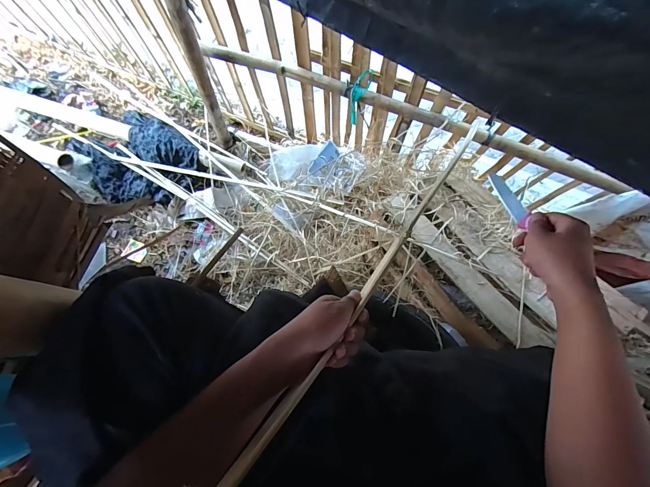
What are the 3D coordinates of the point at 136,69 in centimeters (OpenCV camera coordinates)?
(-82.7, -76.6, 142.1)

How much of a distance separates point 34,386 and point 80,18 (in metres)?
1.55

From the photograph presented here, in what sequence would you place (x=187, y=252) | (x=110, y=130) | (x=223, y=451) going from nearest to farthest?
(x=223, y=451)
(x=187, y=252)
(x=110, y=130)

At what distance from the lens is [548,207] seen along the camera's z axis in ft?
4.20

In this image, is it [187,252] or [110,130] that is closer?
[187,252]

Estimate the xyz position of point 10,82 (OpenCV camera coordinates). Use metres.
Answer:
(-1.347, -0.688, 1.388)

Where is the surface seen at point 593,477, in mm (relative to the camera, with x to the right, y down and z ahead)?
(239, 209, 288)

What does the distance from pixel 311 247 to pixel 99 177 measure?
838 millimetres

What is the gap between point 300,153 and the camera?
1.19 meters

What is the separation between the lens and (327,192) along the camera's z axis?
3.710 feet

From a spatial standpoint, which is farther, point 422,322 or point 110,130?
point 110,130

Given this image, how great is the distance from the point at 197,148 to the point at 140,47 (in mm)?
543

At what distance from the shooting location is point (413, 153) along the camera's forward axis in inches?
43.07

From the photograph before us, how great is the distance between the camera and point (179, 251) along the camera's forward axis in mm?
1206

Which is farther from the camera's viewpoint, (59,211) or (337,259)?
(337,259)

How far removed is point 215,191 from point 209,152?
0.14m

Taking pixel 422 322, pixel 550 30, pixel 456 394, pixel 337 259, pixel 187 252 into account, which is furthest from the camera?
pixel 187 252

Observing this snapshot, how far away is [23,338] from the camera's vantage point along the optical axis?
32.9cm

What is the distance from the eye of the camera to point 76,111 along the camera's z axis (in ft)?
4.50

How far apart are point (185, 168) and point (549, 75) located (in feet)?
3.80

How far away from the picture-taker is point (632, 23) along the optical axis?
388 mm

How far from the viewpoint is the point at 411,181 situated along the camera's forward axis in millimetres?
946

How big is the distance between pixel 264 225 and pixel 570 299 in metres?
0.97
